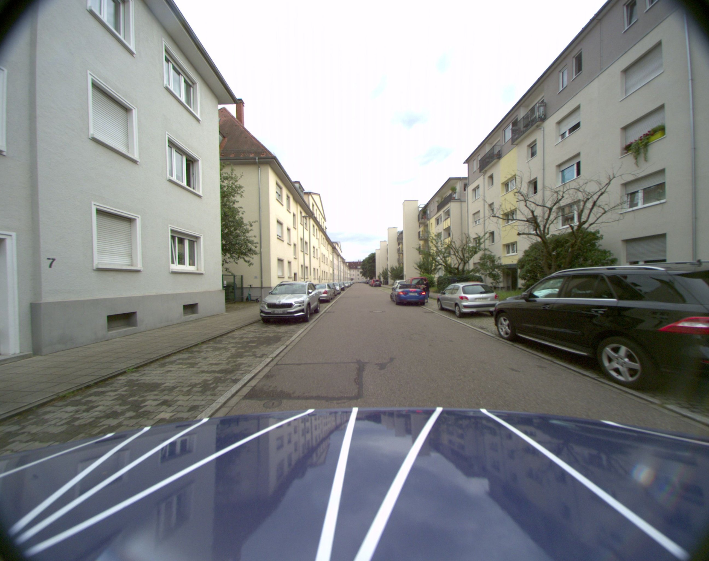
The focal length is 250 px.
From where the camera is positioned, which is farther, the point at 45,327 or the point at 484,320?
the point at 484,320

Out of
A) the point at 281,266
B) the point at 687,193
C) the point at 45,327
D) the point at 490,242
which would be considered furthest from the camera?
the point at 490,242

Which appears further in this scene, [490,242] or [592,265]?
[490,242]

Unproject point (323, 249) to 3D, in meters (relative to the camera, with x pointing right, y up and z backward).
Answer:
(-5.71, 5.90, -43.98)

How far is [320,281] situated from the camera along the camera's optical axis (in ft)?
129

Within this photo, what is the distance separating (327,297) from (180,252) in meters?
9.68

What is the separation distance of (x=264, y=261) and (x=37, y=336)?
13453mm

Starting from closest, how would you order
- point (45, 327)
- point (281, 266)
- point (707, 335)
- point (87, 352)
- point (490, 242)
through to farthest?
1. point (707, 335)
2. point (45, 327)
3. point (87, 352)
4. point (281, 266)
5. point (490, 242)

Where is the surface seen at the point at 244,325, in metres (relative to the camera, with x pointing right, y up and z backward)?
(-4.31, -1.61, -9.64)

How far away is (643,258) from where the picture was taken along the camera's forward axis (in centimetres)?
1153

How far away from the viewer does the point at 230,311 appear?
520 inches

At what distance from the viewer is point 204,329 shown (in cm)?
849

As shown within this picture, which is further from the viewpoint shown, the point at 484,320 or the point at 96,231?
the point at 484,320

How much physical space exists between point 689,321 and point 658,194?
522 inches

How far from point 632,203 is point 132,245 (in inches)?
821

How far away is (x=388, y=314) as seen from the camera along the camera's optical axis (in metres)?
12.4

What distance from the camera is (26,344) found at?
4.81 m

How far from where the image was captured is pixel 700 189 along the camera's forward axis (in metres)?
9.41

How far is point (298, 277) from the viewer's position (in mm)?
26730

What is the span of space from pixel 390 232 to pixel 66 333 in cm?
6899

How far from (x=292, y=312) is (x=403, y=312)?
261 inches

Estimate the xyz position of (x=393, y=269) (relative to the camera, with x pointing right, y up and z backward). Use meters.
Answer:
(9.39, 3.40, -61.84)

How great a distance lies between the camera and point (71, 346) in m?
5.41
